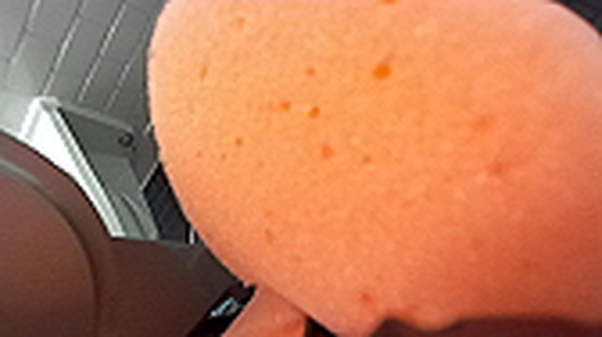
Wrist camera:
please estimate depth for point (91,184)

603 millimeters

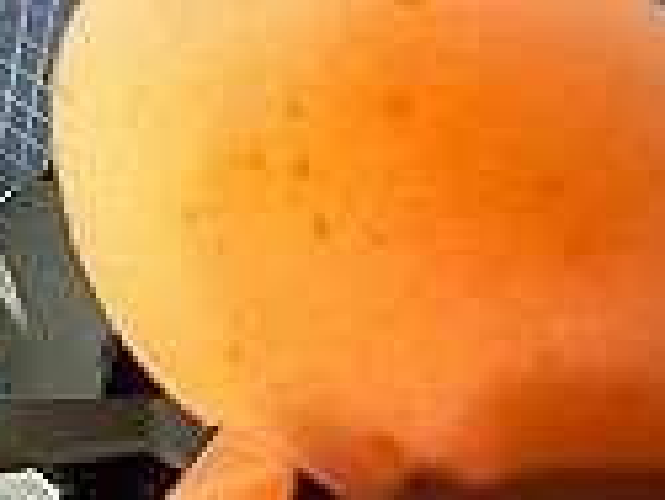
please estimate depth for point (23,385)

520 millimeters

